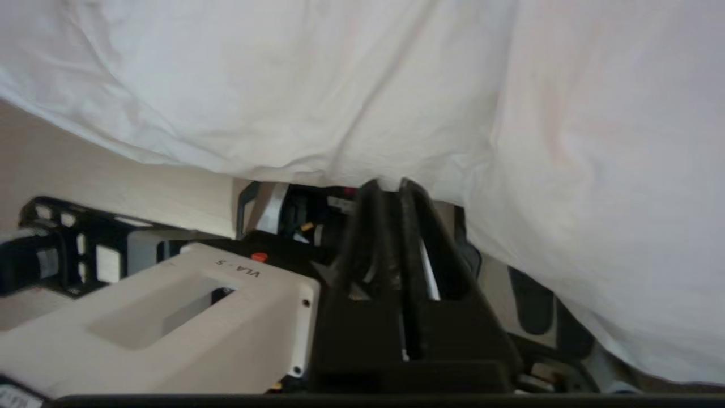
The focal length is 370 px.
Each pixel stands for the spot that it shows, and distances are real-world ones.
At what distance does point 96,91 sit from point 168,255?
232 mm

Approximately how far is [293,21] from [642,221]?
32.3 cm

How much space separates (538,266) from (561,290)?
0.044 m

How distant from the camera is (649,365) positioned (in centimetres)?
39.5

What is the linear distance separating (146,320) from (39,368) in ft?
0.314

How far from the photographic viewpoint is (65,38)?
463 millimetres

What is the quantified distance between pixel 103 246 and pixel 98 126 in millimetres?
169

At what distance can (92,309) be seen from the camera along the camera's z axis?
0.317 metres

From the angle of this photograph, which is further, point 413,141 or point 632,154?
point 413,141

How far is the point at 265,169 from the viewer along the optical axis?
1.431 feet

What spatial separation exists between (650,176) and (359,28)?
245 millimetres

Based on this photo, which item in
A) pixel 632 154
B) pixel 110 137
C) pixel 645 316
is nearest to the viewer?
pixel 632 154

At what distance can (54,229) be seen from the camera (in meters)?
0.520

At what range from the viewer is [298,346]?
0.438 meters

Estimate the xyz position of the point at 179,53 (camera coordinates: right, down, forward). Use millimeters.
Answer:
(-195, -160, 384)

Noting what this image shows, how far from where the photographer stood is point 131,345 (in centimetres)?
33.3

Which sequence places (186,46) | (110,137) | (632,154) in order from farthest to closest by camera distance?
(110,137) > (186,46) > (632,154)

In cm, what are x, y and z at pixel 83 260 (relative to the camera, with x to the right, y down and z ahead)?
(-41.1, 8.2, 53.0)

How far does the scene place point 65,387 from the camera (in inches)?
9.44

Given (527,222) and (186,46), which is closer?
(527,222)

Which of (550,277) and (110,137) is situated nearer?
(550,277)

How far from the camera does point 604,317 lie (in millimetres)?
334

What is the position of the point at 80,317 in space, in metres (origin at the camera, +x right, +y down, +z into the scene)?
(-0.239, 0.095, 0.305)
